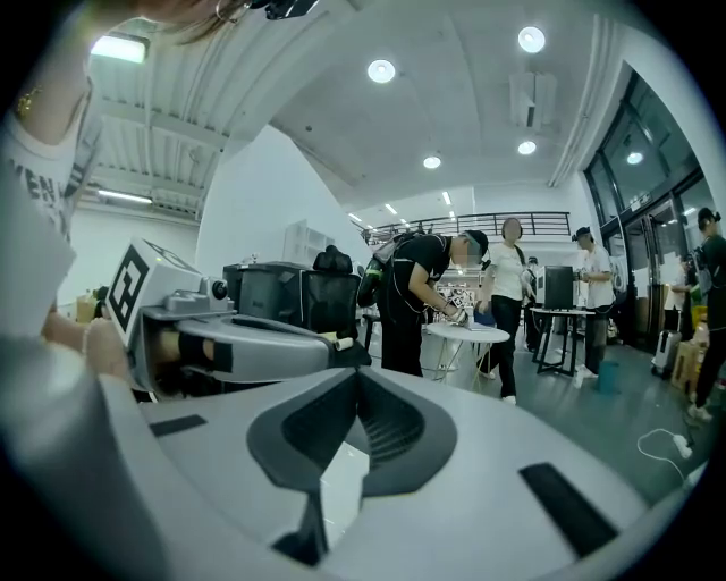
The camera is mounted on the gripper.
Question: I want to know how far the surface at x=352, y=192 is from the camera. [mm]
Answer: Approximately 6936 mm.

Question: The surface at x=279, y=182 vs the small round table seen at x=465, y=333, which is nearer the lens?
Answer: The small round table seen at x=465, y=333.

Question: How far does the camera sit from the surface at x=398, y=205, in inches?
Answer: Approximately 288 in.

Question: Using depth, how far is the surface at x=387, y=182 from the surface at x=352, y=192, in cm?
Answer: Approximately 165 cm.

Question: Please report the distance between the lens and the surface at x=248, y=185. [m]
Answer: Approximately 1.99 m.

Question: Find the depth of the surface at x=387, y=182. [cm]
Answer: Approximately 612 cm.

